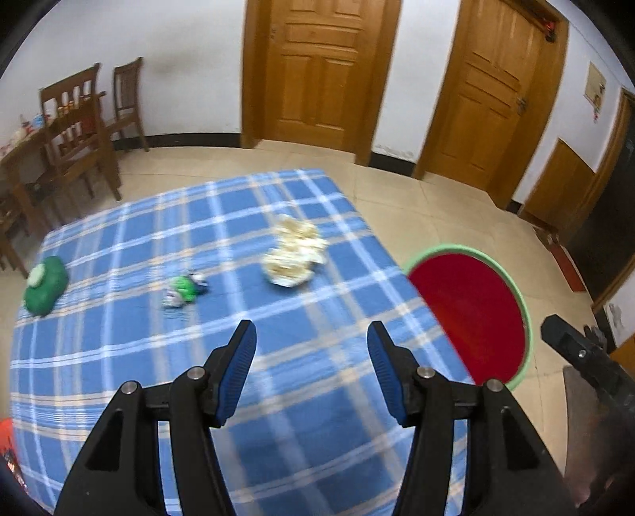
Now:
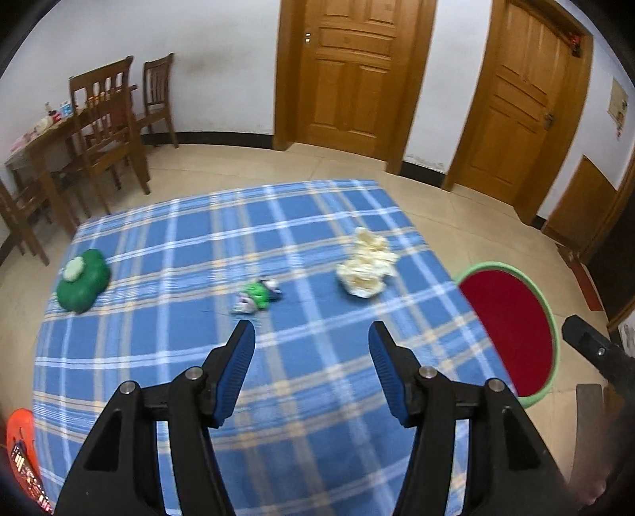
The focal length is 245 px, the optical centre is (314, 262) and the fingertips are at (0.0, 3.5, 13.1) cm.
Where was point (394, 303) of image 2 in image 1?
[325, 291]
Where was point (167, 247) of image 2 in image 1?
[115, 249]
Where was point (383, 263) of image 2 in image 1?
[308, 250]
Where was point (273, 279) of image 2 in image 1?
[201, 273]
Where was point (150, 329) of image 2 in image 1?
[97, 326]
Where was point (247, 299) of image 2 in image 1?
[174, 293]
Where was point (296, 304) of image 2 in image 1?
[222, 296]
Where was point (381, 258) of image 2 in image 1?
[308, 245]
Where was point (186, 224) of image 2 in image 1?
[133, 225]
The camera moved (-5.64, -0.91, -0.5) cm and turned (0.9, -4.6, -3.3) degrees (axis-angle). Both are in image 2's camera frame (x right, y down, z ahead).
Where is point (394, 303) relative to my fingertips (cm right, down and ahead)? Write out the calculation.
Match in image 1: (325, 291)
Lens distortion: too large to triangulate
Depth ≈ 24.8 cm
Right of the camera ≈ 8.5 cm
Down from the camera ≈ 4.3 cm
From the fingertips = (right, down, depth) - fingertips = (8.5, 4.3, 24.8) - (0.0, 3.5, 13.1) = (8.5, 0.8, 11.7) cm
If I closed now, would that point be between the fingertips? no
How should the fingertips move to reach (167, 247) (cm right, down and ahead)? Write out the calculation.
Match in image 1: (115, 249)
Lens distortion: too large to triangulate
Depth ≈ 27.5 cm
Right of the camera ≈ -19.0 cm
Down from the camera ≈ -1.9 cm
From the fingertips = (right, down, depth) - fingertips = (-19.0, -1.9, 27.5) - (0.0, 3.5, 13.1) = (-19.0, -5.4, 14.4) cm
If I closed now, would that point be between the fingertips? no
